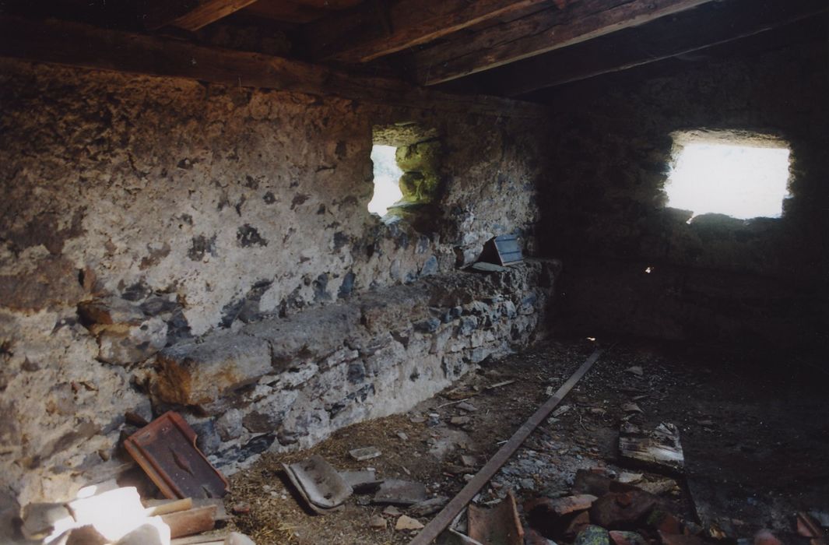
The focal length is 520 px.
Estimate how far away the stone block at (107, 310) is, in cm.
221.6
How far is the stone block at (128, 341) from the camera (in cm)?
232.0
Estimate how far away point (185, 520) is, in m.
2.124
